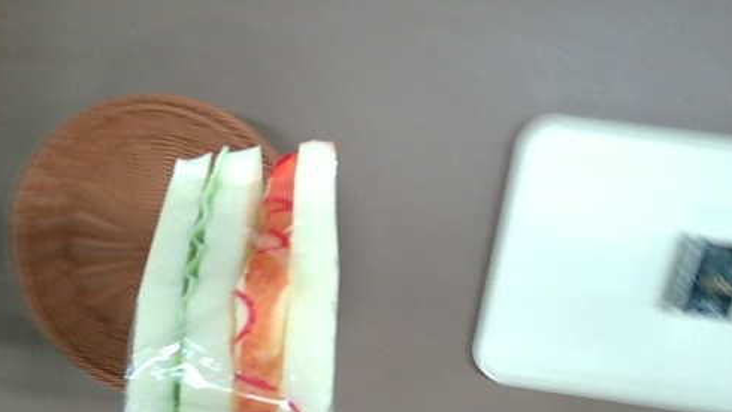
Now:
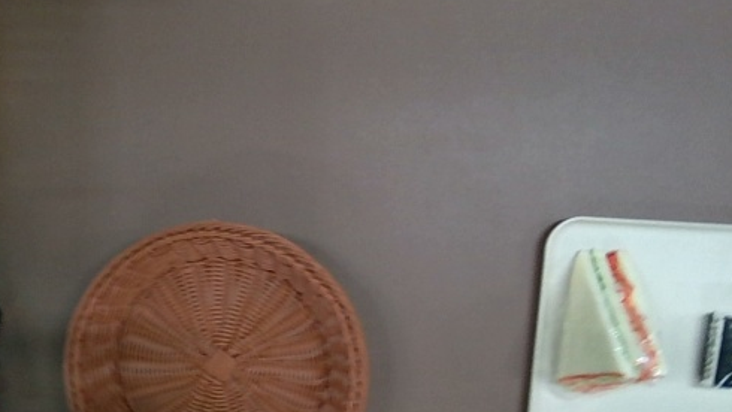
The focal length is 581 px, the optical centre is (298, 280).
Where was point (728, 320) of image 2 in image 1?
[708, 244]
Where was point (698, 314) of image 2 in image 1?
[675, 234]
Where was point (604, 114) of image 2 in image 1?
[604, 1]
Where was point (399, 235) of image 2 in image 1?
[363, 125]
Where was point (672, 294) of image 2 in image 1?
[651, 212]
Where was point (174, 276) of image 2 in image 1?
[127, 153]
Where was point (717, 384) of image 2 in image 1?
[685, 310]
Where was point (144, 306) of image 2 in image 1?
[94, 182]
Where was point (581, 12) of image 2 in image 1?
out of view
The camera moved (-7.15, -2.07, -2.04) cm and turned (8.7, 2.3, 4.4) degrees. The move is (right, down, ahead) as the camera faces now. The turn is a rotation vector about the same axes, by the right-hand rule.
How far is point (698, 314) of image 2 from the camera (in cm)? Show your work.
In image 1: (675, 234)
Lens distortion: small
With the camera's turn undone = (675, 234) rotated by (-8.7, -2.3, -4.4) degrees = (640, 295)
Shift in x = 640 - 698 = -58 px
Pixels from centre = 640 - 298 = 342 px
Depth = (focal length * move right - pixels from centre * move ahead) / shift = (581 * (-7.15) - 342 * (-2.04)) / (-58) = (-4154.15 - (-697.68)) / (-58) = -3456.47 / (-58) = 59.6 cm
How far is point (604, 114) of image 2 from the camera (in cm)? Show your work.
In image 1: (604, 1)
Lens distortion: small
With the camera's turn undone = (604, 1) rotated by (-8.7, -2.3, -4.4) degrees = (541, 87)
Shift in x = 541 - 604 = -63 px
Pixels from centre = 541 - 298 = 243 px
Depth = (focal length * move right - pixels from centre * move ahead) / shift = (581 * (-7.15) - 243 * (-2.04)) / (-63) = (-4154.15 - (-495.72)) / (-63) = -3658.43 / (-63) = 58.1 cm
